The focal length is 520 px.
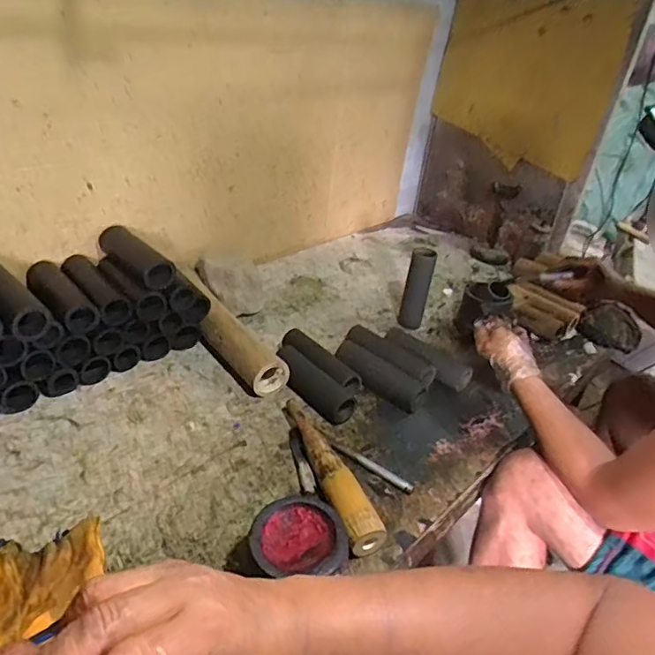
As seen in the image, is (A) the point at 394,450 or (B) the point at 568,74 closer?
(A) the point at 394,450

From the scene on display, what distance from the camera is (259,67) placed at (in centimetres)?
106.6

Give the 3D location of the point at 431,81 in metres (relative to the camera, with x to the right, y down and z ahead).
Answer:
(0.300, -0.710, 1.503)

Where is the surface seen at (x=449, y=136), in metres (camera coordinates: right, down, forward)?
(0.357, -0.557, 1.517)

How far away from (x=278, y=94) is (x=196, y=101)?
215mm

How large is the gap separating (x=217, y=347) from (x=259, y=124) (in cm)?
51.6

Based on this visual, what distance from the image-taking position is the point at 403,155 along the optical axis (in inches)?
62.41

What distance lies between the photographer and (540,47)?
1313mm

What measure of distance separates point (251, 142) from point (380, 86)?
1.393 feet

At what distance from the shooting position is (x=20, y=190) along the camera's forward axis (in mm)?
855

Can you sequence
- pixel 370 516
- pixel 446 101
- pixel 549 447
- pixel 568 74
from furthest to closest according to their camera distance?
1. pixel 446 101
2. pixel 568 74
3. pixel 549 447
4. pixel 370 516

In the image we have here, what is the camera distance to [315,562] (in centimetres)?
57.2

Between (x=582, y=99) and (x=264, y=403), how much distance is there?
1011 millimetres

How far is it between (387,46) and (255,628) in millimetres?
1341

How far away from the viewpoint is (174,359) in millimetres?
978

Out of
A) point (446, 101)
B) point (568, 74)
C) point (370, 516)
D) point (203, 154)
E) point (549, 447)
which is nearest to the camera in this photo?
point (370, 516)

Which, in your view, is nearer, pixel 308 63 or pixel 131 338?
pixel 131 338

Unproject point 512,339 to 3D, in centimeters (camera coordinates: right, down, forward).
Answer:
(32.1, 2.1, 90.3)

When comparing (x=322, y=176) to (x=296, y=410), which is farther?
(x=322, y=176)

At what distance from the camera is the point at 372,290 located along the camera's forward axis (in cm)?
128.9

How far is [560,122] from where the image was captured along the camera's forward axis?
1284 mm

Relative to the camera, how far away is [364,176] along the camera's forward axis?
4.843 feet

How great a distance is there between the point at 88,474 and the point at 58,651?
55.0 centimetres
